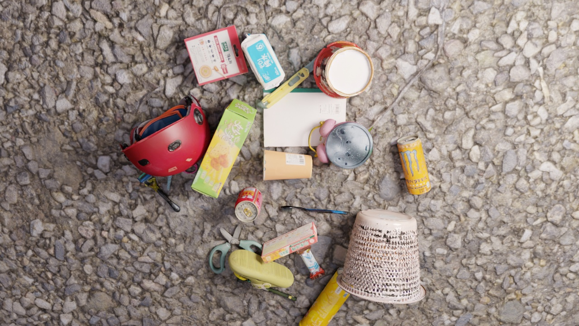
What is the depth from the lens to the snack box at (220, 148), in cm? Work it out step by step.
Opposite edges: (245, 103), (204, 194)
Real size across the view ≈ 24.4 cm
Apparent size = sqrt((245 - 204)^2 + (194 - 103)^2) = 100 px
Focal length ≈ 420 px
Distance = focal length * real size / apparent size = 420 * 24.4 / 100 = 102.5 cm
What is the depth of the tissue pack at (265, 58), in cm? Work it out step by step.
Opposite edges: (248, 34), (274, 88)
Real size across the view ≈ 14.0 cm
Apparent size = sqrt((274 - 248)^2 + (88 - 34)^2) = 60 px
Distance = focal length * real size / apparent size = 420 * 14.0 / 60 = 98.0 cm
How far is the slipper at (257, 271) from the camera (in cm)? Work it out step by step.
Opposite edges: (228, 256), (292, 284)
Real size across the view ≈ 19.0 cm
Apparent size = sqrt((292 - 228)^2 + (284 - 256)^2) = 70 px
Distance = focal length * real size / apparent size = 420 * 19.0 / 70 = 114.0 cm
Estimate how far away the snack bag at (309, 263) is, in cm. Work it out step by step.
Opposite edges: (303, 248), (318, 277)
Real size across the view ≈ 9.2 cm
Apparent size = sqrt((318 - 303)^2 + (277 - 248)^2) = 33 px
Distance = focal length * real size / apparent size = 420 * 9.2 / 33 = 117.1 cm
